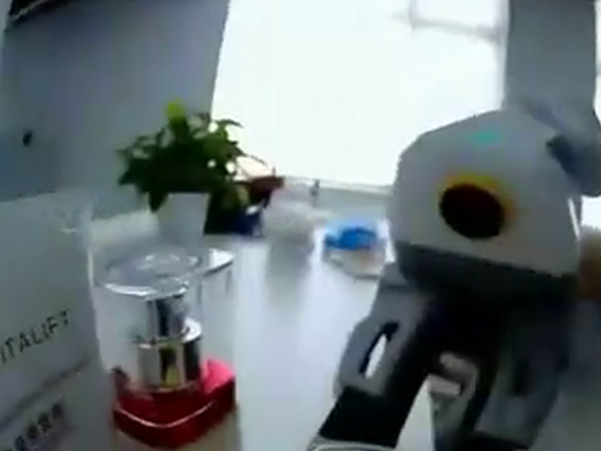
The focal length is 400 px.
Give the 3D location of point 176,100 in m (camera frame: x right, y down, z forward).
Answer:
(-0.784, -0.833, 2.382)

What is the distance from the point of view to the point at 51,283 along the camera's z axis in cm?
7.3

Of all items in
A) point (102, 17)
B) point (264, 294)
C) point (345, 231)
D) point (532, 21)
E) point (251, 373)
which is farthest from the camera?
point (102, 17)

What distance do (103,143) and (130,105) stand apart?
0.306 metres

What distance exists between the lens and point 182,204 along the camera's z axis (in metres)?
0.966

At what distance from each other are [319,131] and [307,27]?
2.276 feet

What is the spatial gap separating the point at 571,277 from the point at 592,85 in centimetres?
258.6

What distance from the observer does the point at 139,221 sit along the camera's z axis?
1.337 meters

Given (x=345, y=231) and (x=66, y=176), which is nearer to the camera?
(x=345, y=231)

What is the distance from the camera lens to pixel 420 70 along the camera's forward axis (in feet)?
7.112

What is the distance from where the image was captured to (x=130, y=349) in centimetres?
9.5

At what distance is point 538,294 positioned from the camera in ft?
0.430

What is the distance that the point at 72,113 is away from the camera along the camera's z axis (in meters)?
2.437

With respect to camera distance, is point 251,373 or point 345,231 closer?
point 251,373

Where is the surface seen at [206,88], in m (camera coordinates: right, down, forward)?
(-0.585, -0.880, 2.357)

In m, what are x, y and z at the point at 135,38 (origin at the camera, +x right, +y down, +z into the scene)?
(-1.122, -1.346, 2.357)

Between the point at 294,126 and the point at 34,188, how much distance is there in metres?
1.966

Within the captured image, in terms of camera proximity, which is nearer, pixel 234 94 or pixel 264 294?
pixel 264 294

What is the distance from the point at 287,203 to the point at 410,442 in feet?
2.022

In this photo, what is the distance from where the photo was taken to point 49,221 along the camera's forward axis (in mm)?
74

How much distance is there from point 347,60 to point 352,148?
1.810 ft

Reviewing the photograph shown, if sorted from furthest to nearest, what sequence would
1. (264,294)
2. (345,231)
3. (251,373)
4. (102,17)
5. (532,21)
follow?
1. (102,17)
2. (532,21)
3. (345,231)
4. (264,294)
5. (251,373)

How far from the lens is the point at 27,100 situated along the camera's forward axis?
2.447m
